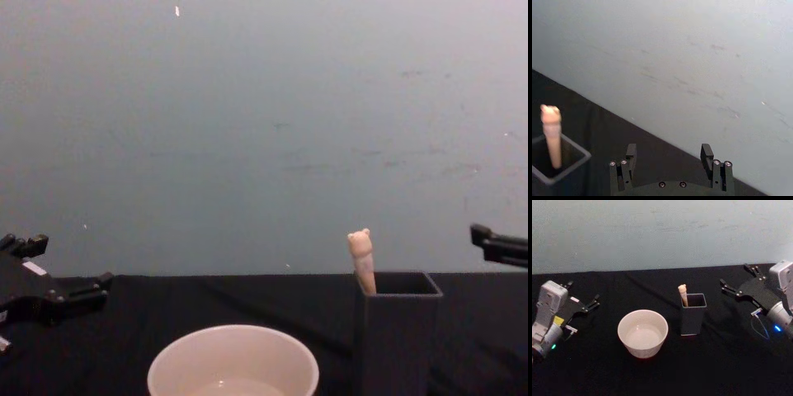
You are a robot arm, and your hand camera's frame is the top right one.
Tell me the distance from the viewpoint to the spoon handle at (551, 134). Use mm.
The spoon handle at (551, 134) has a depth from the camera of 191 millimetres.
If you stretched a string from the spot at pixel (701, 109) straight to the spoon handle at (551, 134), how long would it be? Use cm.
distance from the spot at pixel (701, 109) to the spoon handle at (551, 134) is roughly 32.9 centimetres
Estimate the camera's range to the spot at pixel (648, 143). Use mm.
From the lens, the spot at pixel (648, 143) is about 443 millimetres away.
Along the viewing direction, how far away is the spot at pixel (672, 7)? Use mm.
Looking through the camera, the spot at pixel (672, 7) is about 382 millimetres away.
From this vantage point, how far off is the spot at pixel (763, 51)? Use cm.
From the viewpoint of this photo, the spot at pixel (763, 51) is 33.4 centimetres away.
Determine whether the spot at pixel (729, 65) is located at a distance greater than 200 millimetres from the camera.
Yes.
